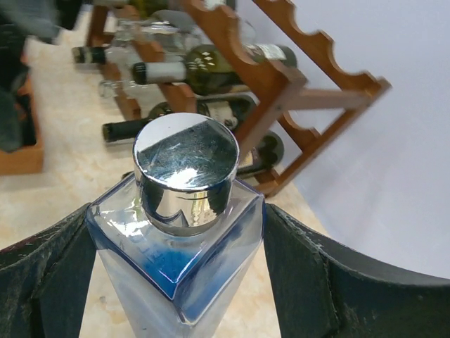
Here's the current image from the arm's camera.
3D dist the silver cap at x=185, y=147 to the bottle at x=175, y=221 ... 1.1 inches.
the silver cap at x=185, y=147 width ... 1.3 inches.
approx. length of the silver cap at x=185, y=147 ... 1.8 inches.
